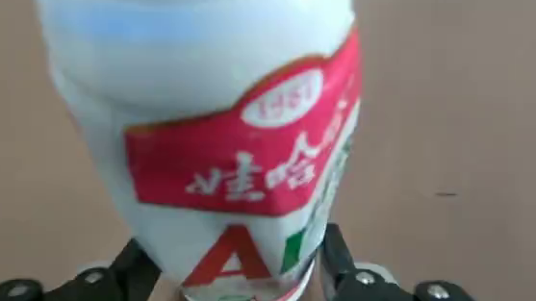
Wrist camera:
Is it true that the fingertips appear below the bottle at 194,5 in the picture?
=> Yes
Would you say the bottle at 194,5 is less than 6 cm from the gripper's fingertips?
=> No
